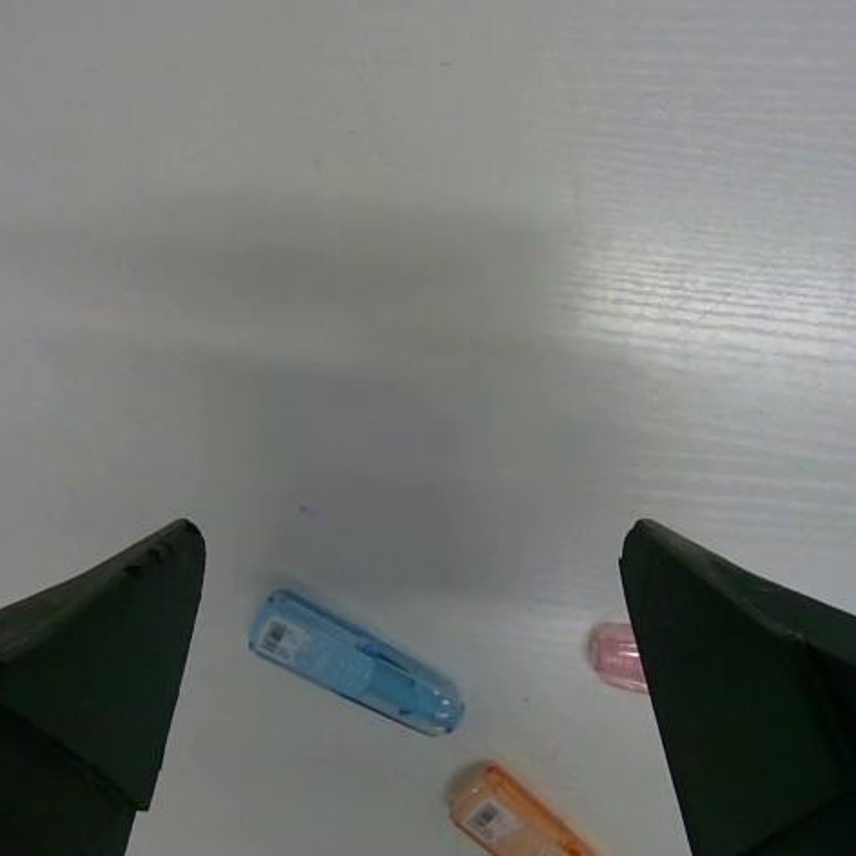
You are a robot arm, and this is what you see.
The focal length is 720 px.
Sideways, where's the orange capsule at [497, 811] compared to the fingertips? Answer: About 1.2 inches to the right.
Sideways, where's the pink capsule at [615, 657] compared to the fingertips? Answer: About 2.7 inches to the right.
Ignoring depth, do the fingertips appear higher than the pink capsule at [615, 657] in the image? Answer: Yes.
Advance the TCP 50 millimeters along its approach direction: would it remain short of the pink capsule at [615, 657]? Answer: No
